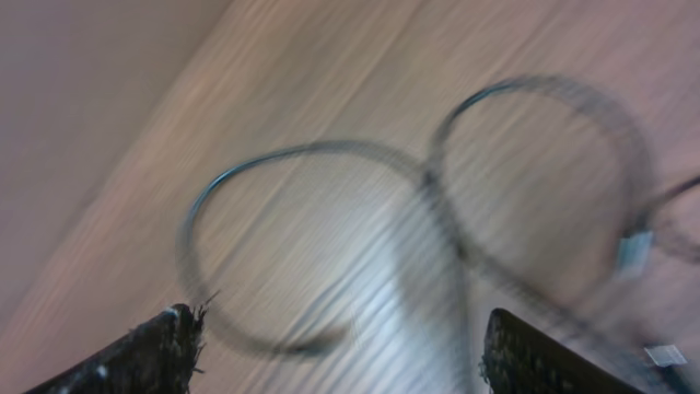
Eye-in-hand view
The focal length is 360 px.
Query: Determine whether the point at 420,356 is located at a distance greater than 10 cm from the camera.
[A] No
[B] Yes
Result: B
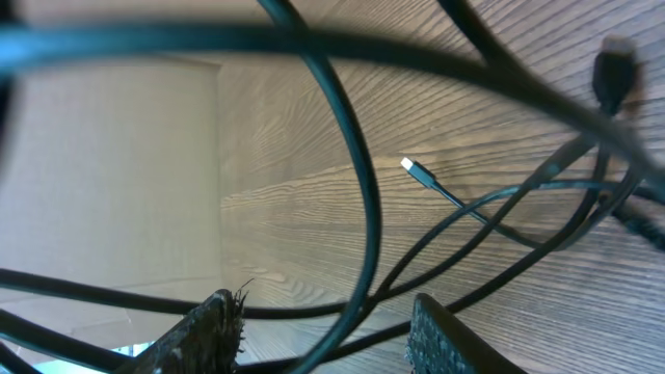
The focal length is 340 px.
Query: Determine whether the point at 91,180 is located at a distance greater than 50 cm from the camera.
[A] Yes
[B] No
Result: A
